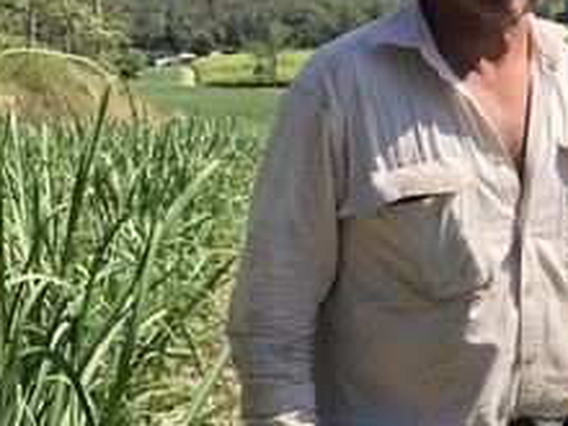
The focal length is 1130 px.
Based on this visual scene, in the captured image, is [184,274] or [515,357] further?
[184,274]

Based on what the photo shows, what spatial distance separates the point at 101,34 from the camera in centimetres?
3281

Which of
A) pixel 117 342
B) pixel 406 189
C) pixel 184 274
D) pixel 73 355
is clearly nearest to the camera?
pixel 406 189

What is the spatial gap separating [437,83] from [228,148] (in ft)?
24.4

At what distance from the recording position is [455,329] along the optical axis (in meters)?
1.56

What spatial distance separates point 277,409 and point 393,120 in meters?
0.42

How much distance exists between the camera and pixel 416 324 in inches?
61.8

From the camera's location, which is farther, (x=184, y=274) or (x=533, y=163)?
(x=184, y=274)

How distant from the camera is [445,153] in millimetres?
1552

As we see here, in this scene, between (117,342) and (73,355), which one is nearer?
(73,355)

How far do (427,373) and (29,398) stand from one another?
67 cm

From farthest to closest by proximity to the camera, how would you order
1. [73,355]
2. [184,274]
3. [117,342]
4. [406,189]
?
[184,274] > [117,342] > [73,355] > [406,189]

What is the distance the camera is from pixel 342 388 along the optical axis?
163 cm

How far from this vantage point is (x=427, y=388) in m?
1.57

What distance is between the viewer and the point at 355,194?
5.04ft

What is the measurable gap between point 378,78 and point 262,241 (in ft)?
0.90

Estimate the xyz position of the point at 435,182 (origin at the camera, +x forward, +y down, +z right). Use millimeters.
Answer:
(1522, -41, 204)

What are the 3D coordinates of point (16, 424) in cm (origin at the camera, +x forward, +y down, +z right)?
(183, 32, -39)

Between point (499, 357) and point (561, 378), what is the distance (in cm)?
13

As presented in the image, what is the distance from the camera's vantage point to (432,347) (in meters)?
1.56

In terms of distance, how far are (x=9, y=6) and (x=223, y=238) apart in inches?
969

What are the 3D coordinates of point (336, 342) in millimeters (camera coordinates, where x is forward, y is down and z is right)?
(1636, 184, 78)

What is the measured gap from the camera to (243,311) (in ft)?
5.15
